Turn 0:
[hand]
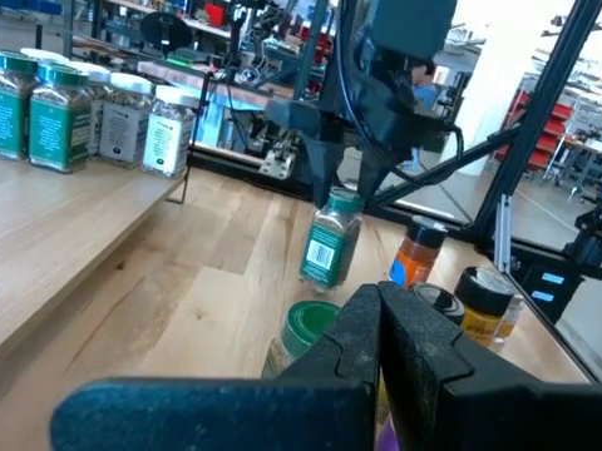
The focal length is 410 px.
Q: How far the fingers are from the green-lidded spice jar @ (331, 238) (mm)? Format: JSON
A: {"answer_mm": 308}
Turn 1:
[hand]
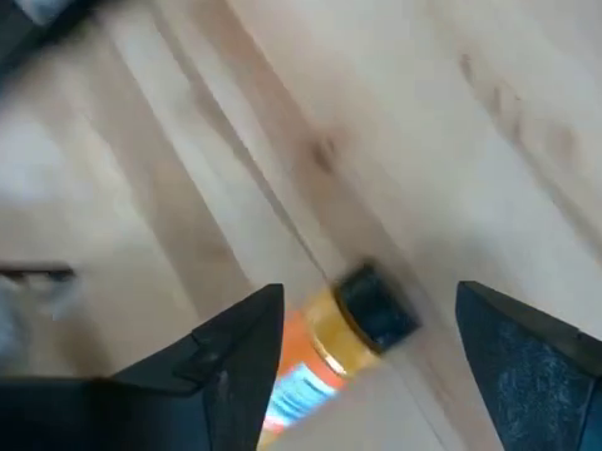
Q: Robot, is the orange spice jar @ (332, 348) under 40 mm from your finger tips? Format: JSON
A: {"answer": false}
